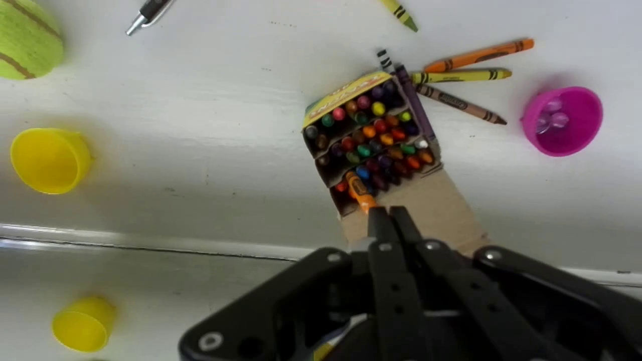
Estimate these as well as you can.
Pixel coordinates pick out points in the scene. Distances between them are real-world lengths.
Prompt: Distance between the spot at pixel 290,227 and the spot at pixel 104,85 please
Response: 8.6 inches.

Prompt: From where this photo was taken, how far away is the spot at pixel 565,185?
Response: 14.5 inches.

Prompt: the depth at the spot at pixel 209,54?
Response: 12.6 inches.

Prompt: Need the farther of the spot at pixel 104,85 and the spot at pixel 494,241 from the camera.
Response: The spot at pixel 494,241.

